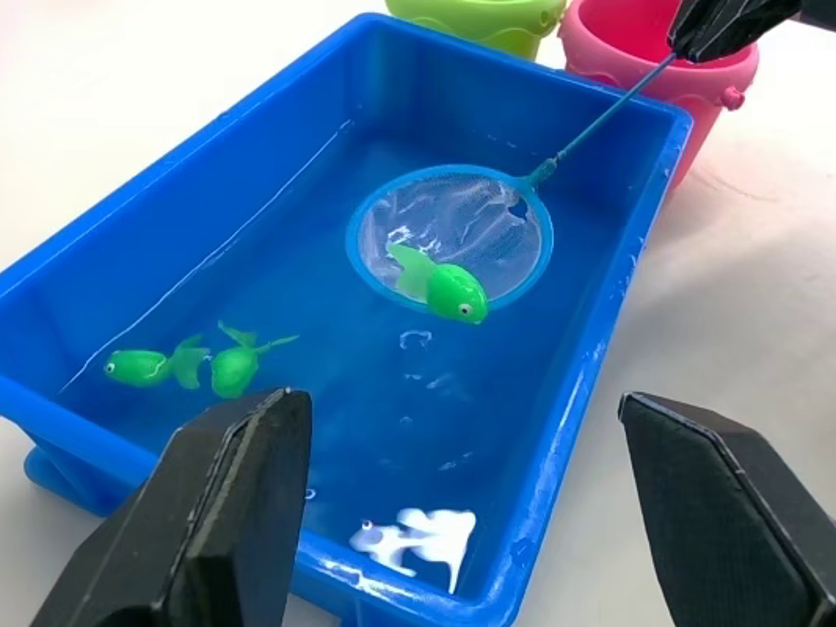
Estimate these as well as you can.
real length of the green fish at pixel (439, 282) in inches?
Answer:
1.4 inches
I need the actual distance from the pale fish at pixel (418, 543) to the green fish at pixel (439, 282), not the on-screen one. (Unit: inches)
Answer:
3.5 inches
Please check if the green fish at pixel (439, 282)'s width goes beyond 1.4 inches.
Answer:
No
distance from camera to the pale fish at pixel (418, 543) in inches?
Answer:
8.1 inches
